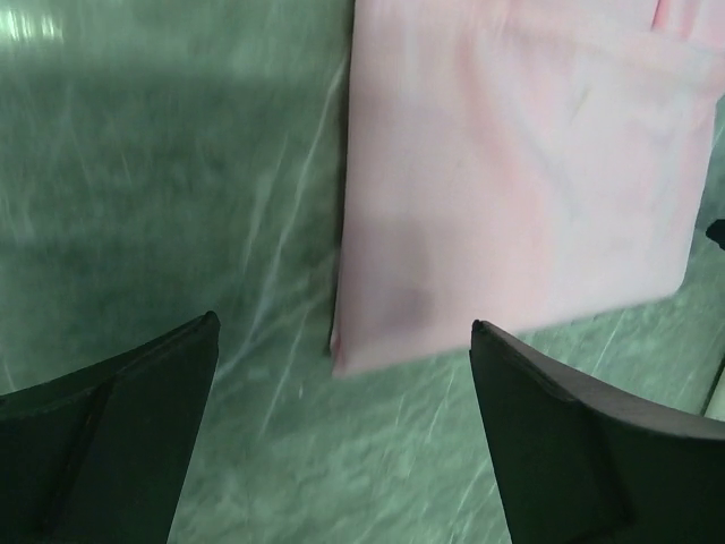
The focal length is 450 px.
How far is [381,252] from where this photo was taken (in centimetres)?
17.9

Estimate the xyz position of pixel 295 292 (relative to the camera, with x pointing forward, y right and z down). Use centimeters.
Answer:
(17.2, -2.5, 0.7)

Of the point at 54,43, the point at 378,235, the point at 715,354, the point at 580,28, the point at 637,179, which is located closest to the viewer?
the point at 54,43

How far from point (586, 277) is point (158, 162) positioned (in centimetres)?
23.5

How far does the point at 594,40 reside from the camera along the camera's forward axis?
21.3cm

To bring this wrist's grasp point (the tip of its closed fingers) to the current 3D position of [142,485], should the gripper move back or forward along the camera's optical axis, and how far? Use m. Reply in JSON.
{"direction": "back", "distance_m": 0.051}

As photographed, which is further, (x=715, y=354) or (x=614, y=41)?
(x=715, y=354)

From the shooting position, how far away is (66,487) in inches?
2.89

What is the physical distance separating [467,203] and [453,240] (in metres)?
0.017

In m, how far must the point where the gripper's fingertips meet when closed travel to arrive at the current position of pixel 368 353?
0.044

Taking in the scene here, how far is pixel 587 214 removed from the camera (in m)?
0.243

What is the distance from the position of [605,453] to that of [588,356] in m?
0.290

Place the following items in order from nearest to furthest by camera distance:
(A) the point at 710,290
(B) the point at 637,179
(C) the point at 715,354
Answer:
1. (B) the point at 637,179
2. (A) the point at 710,290
3. (C) the point at 715,354

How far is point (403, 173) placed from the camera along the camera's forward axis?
172mm

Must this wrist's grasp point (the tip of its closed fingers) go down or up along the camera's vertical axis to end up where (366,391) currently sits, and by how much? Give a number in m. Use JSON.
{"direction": "down", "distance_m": 0.038}

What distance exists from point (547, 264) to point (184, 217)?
0.601 feet

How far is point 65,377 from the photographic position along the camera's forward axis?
3.59 inches

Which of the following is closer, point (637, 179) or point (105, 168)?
point (105, 168)

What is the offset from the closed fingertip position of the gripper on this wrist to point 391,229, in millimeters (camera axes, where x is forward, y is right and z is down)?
(28, 18, -36)

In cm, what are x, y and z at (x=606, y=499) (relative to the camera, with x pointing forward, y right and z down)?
(6.6, 3.7, 3.4)

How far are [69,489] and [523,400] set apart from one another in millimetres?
90

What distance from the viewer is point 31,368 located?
13.1 cm

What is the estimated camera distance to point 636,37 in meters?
0.228

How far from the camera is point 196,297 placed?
151mm

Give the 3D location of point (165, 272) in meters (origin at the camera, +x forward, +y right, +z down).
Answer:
(0.143, -0.063, -0.001)

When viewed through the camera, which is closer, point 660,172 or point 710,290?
point 660,172

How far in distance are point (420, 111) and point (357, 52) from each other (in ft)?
0.104
